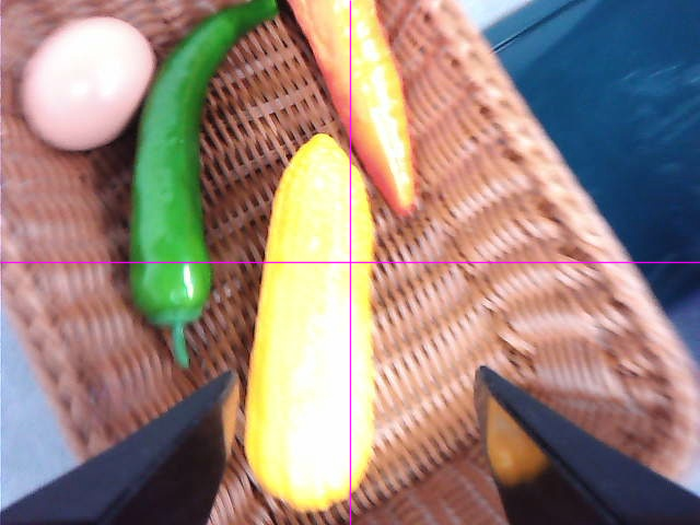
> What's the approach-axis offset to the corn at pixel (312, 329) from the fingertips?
2.2 inches
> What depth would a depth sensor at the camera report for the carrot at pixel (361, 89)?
8.3 inches
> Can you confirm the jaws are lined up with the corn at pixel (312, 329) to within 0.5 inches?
no
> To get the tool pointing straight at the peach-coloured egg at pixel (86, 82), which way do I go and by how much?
4.4 inches to the left / 2.7 inches up
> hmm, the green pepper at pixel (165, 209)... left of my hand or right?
left
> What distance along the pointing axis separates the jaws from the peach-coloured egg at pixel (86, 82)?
4.4 inches
